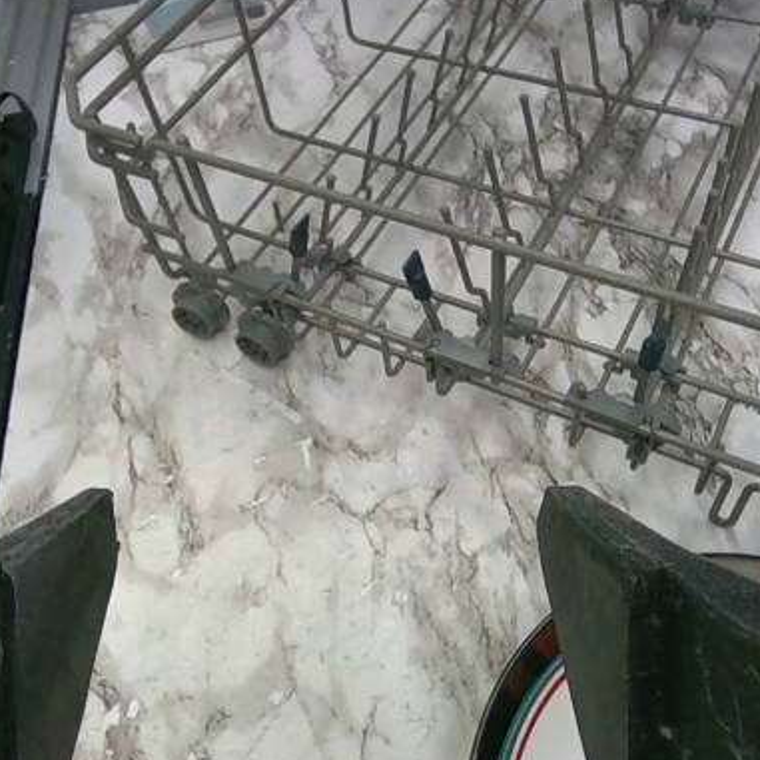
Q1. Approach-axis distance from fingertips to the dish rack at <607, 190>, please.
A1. Still 34.7 centimetres.

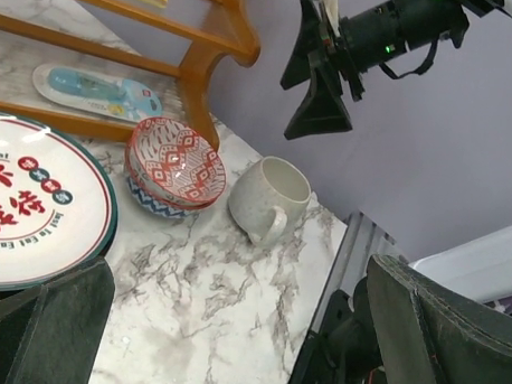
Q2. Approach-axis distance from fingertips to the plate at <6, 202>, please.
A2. Still 17.7 centimetres.

